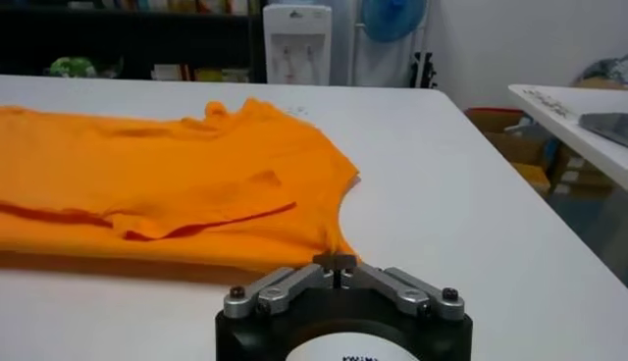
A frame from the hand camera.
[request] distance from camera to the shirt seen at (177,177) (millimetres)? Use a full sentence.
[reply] Seen from the camera, the shirt seen at (177,177) lies at a depth of 356 millimeters.
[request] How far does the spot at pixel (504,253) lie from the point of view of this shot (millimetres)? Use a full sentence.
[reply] The distance from the camera to the spot at pixel (504,253) is 268 millimeters.
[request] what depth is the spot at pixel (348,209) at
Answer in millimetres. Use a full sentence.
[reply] In camera coordinates, the spot at pixel (348,209) has a depth of 318 millimeters.
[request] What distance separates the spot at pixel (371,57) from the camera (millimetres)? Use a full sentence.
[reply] Judging by eye, the spot at pixel (371,57) is 1822 millimeters from the camera.
